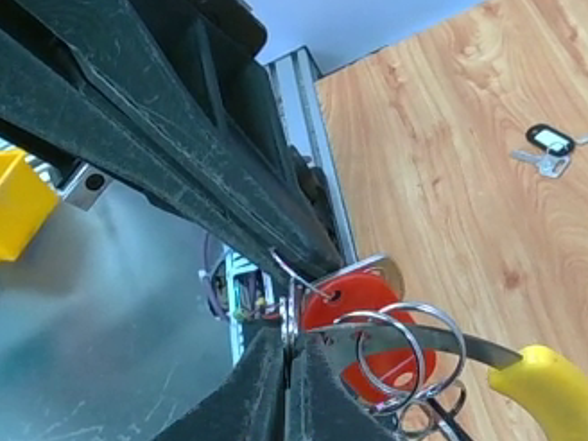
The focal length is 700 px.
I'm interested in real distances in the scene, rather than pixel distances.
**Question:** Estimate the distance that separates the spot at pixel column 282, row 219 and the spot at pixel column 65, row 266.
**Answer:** 70.7 cm

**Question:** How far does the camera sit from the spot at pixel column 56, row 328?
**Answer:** 74.8 cm

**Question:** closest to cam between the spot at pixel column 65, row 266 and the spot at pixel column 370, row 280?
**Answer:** the spot at pixel column 370, row 280

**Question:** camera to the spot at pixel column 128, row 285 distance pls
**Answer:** 73.8 cm

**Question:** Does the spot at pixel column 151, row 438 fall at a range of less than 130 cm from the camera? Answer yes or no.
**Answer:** yes

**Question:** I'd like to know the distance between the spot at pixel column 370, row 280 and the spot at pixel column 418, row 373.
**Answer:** 2.3 cm

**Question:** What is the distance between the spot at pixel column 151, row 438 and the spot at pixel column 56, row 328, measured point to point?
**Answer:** 20.8 cm

